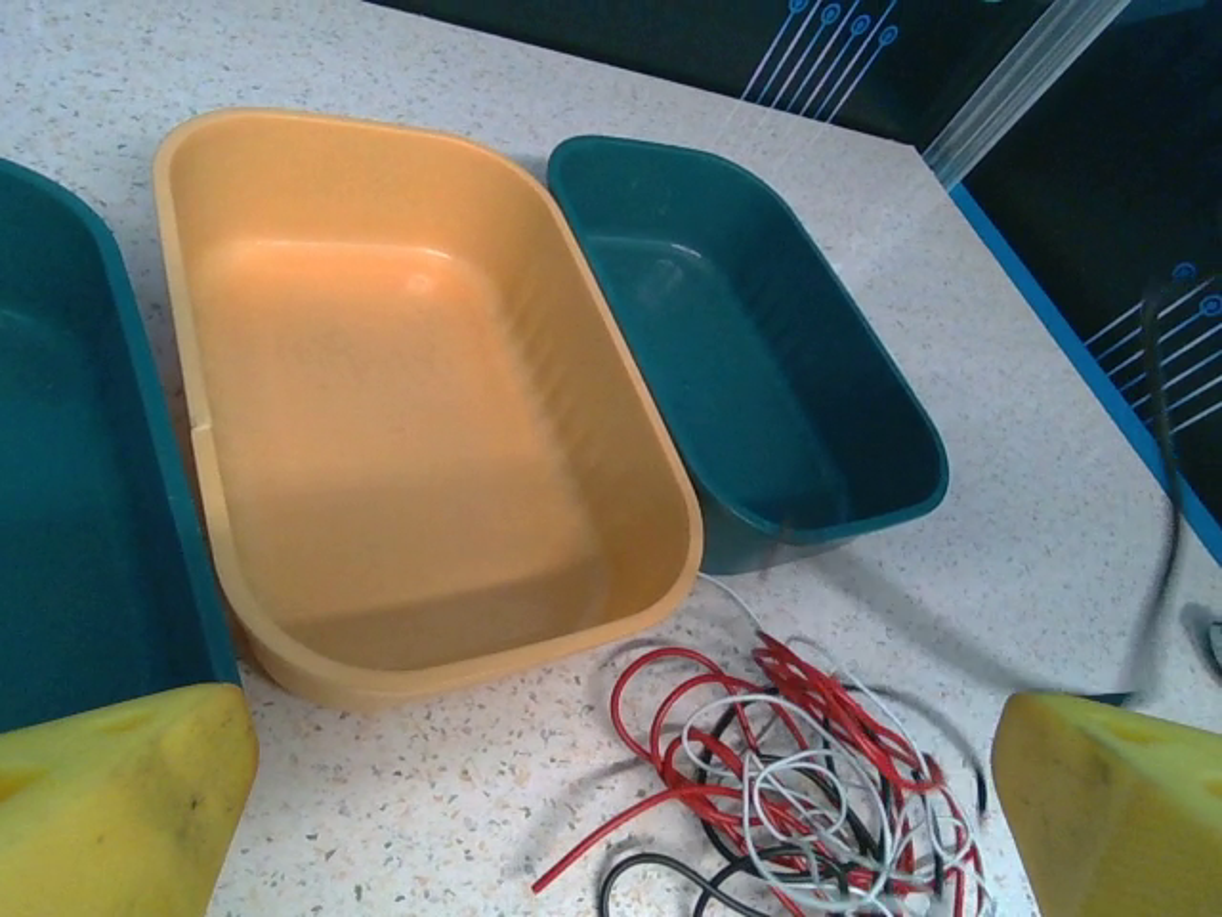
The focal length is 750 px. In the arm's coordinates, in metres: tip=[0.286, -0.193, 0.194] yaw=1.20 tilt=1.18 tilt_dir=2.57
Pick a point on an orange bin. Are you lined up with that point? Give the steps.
Orange bin: at (451, 501)
Spot straight below the gripper: (358, 903)
Error right in the picture ≈ 0.006 m
Error up in the picture ≈ 0.145 m
Picture right, in the arm's axes = (cos(yaw), sin(yaw)) = (cos(1.20), sin(1.20)) = (0.362, 0.932)
Picture up, in the arm's axes = (-sin(yaw), cos(yaw)) = (-0.932, 0.362)
Move = error right × picture right + error up × picture up = 0.006 × (0.362, 0.932) + 0.145 × (-0.932, 0.362) = (-0.133, 0.058) m
New position = tip + move = (0.286, -0.193) + (-0.133, 0.058) = (0.153, -0.135) m
Distance to move = √((-0.133)² + 0.058²) = 0.145 m
Lined up (within 0.02 m)? 0.145 ≥ 0.02, so no
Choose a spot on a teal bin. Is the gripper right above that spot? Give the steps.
Teal bin: at (808, 444)
Spot straight below the gripper: (358, 903)
Error right in the picture ≈ 0.201 m
Error up in the picture ≈ 0.240 m
Picture right, in the arm's axes = (cos(yaw), sin(yaw)) = (cos(1.20), sin(1.20)) = (0.362, 0.932)
Picture up, in the arm's axes = (-sin(yaw), cos(yaw)) = (-0.932, 0.362)
Move = error right × picture right + error up × picture up = 0.201 × (0.362, 0.932) + 0.240 × (-0.932, 0.362) = (-0.151, 0.274) m
New position = tip + move = (0.286, -0.193) + (-0.151, 0.274) = (0.135, 0.081) m
Distance to move = √((-0.151)² + 0.274²) = 0.313 m
Lined up (within 0.02 m)? 0.313 ≥ 0.02, so no
